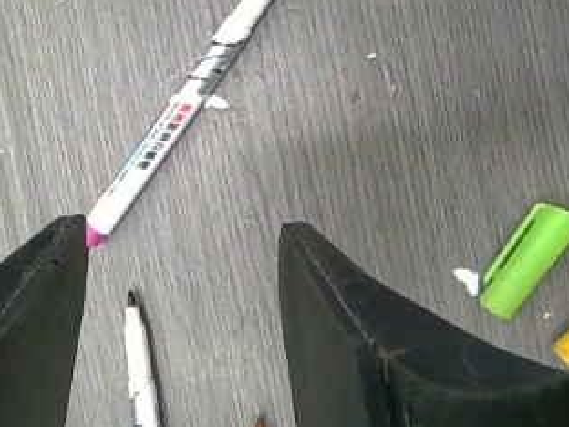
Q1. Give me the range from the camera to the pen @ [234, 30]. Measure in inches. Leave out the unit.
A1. 9.8

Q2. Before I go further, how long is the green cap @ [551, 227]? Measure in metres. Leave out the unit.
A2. 0.041

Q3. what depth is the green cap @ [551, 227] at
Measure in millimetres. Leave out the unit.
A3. 226

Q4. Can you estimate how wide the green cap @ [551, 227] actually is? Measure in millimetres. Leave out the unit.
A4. 14

